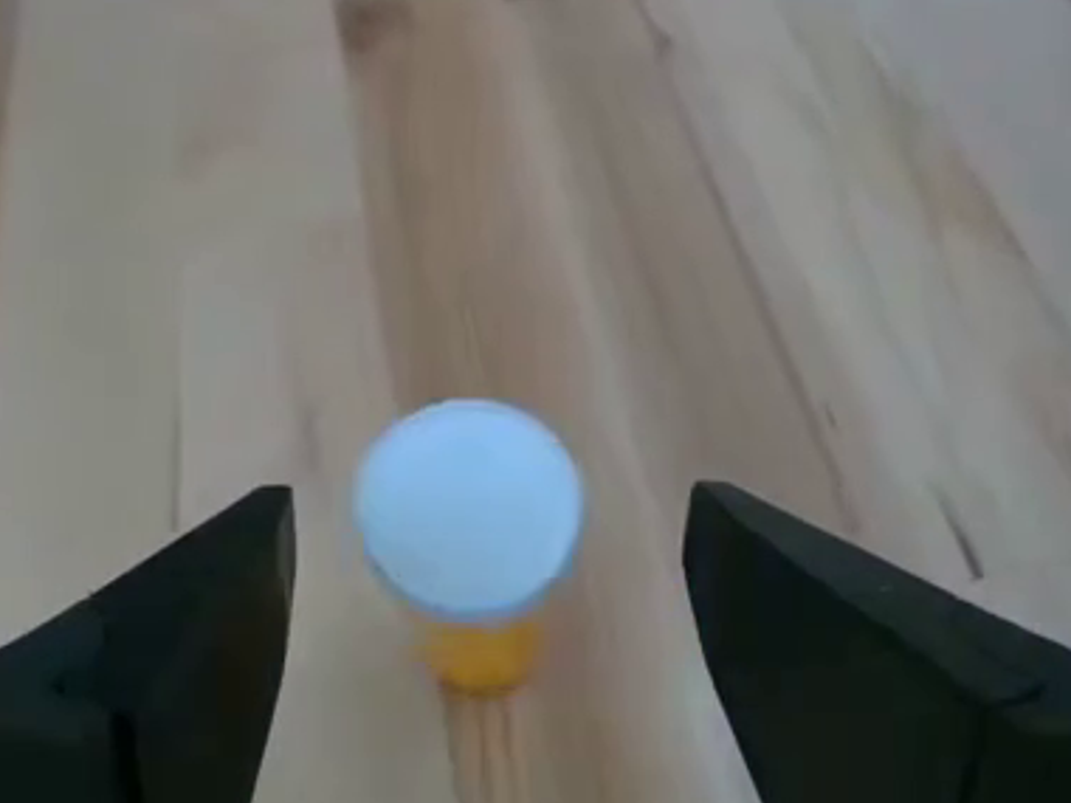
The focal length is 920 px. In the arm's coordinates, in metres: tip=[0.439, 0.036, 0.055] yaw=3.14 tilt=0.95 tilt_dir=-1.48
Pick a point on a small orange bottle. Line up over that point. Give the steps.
Small orange bottle: at (469, 494)
Going straight down, the gripper lands at: (501, 524)
Error right in the image ≈ -0.003 m
Error up in the image ≈ 0.001 m
Image right, in the arm's axes = (cos(yaw), sin(yaw)) = (cos(3.14), sin(3.14)) = (-1.000, 0.002)
Image up, in the arm's axes = (-sin(yaw), cos(yaw)) = (-0.002, -1.000)
Move = error right * image right + error up * image up = -0.003 * (-1.000, 0.002) + 0.001 * (-0.002, -1.000) = (0.003, -0.001) m
Target = tip + move = (0.439, 0.036) + (0.003, -0.001) = (0.442, 0.035) m
Distance to move = sqrt(0.003^2 + (-0.001)^2) = 0.003 m
Lined up already (within 0.02 m)? 0.003 < 0.02, so yes
